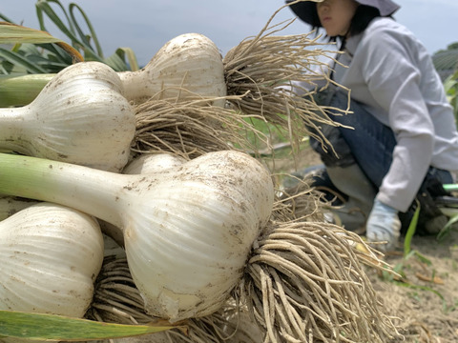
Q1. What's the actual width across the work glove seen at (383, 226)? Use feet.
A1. The physical width of the work glove seen at (383, 226) comes out to 0.3 feet.

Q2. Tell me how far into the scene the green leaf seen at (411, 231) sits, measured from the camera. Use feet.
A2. The scene depth at the green leaf seen at (411, 231) is 5.3 feet.

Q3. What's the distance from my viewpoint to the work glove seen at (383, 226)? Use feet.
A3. Relative to the camera, the work glove seen at (383, 226) sits at a depth of 5.7 feet.

